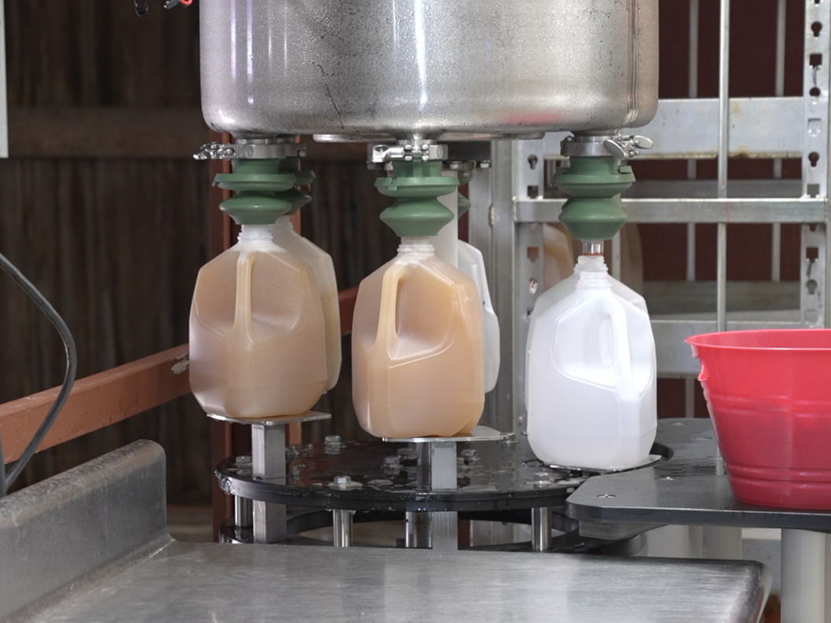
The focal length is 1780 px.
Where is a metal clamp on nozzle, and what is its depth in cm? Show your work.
Location: (252, 149)
Endpoints: (192, 155), (307, 148)
Span in pixels = sqrt((307 - 192)^2 + (155 - 148)^2) = 115 px
Actual span: about 14.3 cm
Distance from the camera = focal length * actual span / span in pixels = 1780 * 14.3 / 115 = 221.3 cm
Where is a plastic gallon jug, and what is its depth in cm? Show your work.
Location: (591, 379)
Endpoints: (591, 270), (591, 467)
Span in pixels = 467 - 270 = 197 px
Actual span: about 24.1 cm
Distance from the camera = focal length * actual span / span in pixels = 1780 * 24.1 / 197 = 217.8 cm
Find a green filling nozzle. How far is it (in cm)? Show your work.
Location: (594, 196)
Endpoints: (591, 239), (596, 157)
Span in pixels = sqrt((596 - 591)^2 + (239 - 157)^2) = 82 px
Actual span: about 10.2 cm
Distance from the camera = focal length * actual span / span in pixels = 1780 * 10.2 / 82 = 221.4 cm
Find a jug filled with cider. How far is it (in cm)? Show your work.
Location: (419, 347)
Endpoints: (416, 239), (419, 436)
Span in pixels = sqrt((419 - 416)^2 + (436 - 239)^2) = 197 px
Actual span: about 23.3 cm
Distance from the camera = focal length * actual span / span in pixels = 1780 * 23.3 / 197 = 210.5 cm
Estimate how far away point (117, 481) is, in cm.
201.2
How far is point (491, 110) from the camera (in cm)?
203.9
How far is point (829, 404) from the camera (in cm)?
192.6
